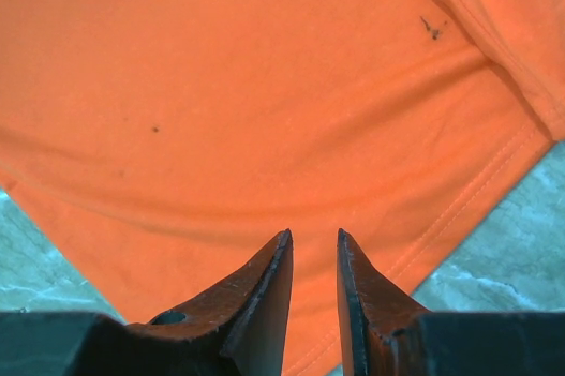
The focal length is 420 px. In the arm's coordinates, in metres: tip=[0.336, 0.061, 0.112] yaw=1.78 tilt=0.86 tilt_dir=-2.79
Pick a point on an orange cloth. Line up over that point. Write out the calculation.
Orange cloth: at (192, 96)
Where the gripper would land: (348, 217)
Offset right in the image: about -0.099 m
Offset up in the image: about 0.074 m
Image right, in the arm's axes = (cos(yaw), sin(yaw)) = (cos(1.78), sin(1.78)) = (-0.208, 0.978)
Image up, in the arm's axes = (-sin(yaw), cos(yaw)) = (-0.978, -0.208)
Move = offset right * image right + offset up * image up = -0.099 * (-0.208, 0.978) + 0.074 * (-0.978, -0.208) = (-0.052, -0.112) m
New position = tip + move = (0.336, 0.061) + (-0.052, -0.112) = (0.284, -0.051) m
Distance to move = sqrt((-0.052)^2 + (-0.112)^2) = 0.123 m
Lined up before moving (within 0.02 m)? 0.123 >= 0.02, so no
